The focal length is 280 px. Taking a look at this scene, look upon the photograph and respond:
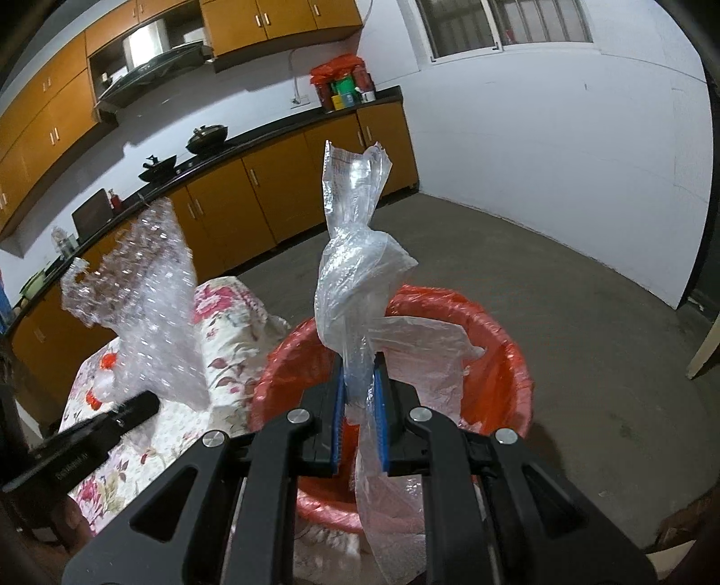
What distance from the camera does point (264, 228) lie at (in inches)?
66.31

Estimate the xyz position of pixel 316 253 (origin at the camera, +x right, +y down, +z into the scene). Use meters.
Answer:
(-0.270, -0.241, 1.686)

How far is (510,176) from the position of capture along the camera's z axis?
123.1cm

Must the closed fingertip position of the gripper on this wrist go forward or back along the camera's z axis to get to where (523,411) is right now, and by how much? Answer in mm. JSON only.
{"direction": "forward", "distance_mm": 60}

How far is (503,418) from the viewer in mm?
213

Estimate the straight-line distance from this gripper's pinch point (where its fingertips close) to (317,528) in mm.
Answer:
192

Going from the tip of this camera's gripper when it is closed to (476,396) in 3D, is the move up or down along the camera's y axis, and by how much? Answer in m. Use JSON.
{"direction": "down", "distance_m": 0.089}

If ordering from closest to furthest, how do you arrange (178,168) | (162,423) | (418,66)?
(162,423) < (418,66) < (178,168)

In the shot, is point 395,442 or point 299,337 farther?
point 299,337

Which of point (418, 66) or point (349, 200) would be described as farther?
point (418, 66)

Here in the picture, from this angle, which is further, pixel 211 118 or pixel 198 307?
pixel 211 118

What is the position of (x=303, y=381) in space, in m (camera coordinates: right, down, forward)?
(-0.068, 0.108, 0.320)

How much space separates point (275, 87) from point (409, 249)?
169.1 cm

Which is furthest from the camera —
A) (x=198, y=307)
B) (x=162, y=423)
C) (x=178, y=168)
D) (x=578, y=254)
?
(x=178, y=168)

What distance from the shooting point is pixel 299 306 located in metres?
1.29

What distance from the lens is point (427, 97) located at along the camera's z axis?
1414mm

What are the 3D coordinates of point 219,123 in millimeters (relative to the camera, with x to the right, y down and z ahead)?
(-1074, -1300, 1635)

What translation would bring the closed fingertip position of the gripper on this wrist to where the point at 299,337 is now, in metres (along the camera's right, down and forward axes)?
(-0.078, 0.020, 0.211)

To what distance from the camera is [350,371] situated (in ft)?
0.35

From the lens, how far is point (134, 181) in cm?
148.8

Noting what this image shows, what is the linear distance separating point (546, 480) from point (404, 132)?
2.12m

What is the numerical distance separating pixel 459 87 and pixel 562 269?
1.11 metres

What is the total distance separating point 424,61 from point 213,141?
1.45 meters

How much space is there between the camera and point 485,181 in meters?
1.41

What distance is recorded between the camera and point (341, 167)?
13.7 cm

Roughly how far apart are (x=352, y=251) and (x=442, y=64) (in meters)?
1.72

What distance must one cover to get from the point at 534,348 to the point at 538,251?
611 millimetres
